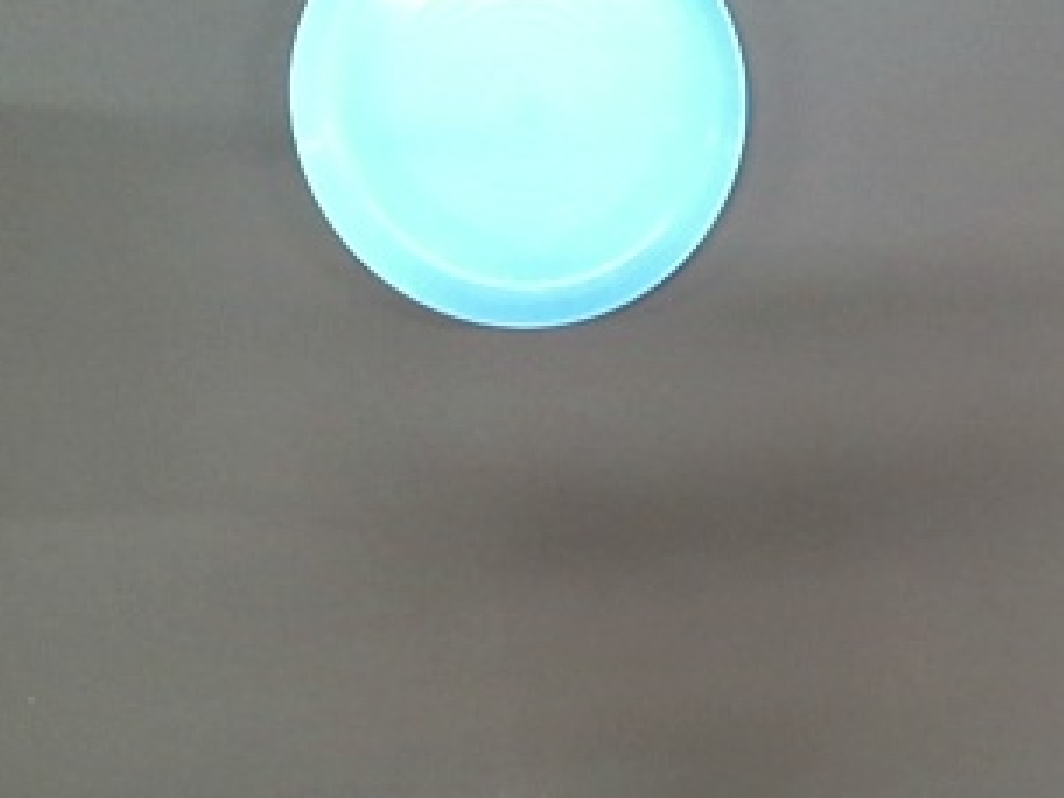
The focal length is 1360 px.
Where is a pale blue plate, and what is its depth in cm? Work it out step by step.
Location: (519, 106)
Endpoints: (292, 98), (743, 98)
Size in pixels = 743 - 292 = 451 px
True size ~ 18.5 cm
Depth = focal length * true size / size in pixels = 1360 * 18.5 / 451 = 55.8 cm
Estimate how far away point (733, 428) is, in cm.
60.4
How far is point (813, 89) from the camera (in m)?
0.572
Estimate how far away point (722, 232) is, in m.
0.585
